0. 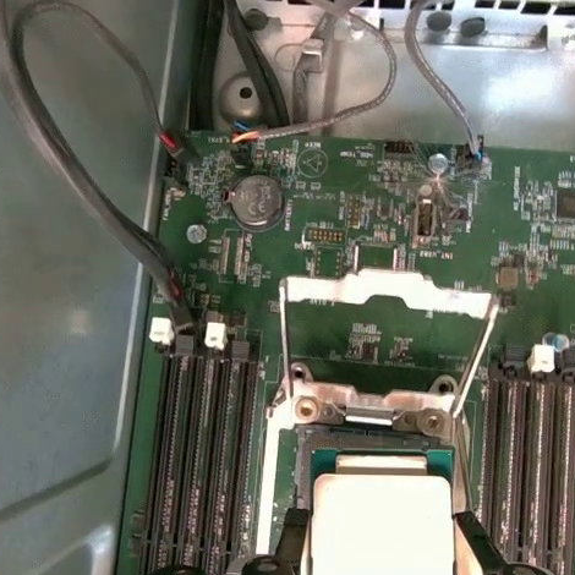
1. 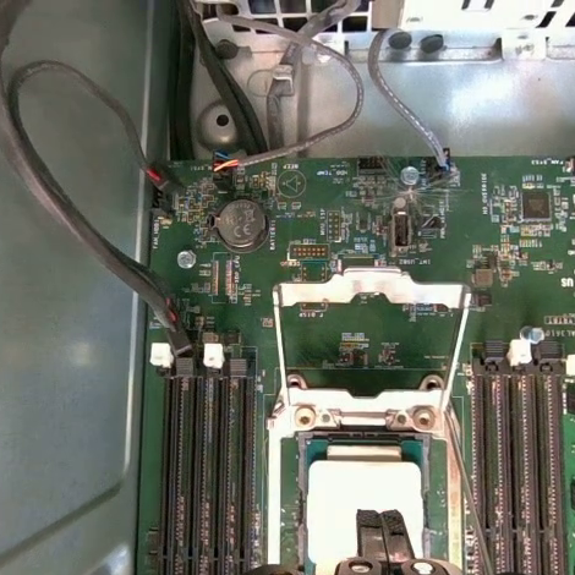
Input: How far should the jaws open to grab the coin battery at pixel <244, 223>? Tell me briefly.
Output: It's about 22 millimeters across.
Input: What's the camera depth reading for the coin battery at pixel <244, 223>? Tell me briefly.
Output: 201 millimeters from the camera.
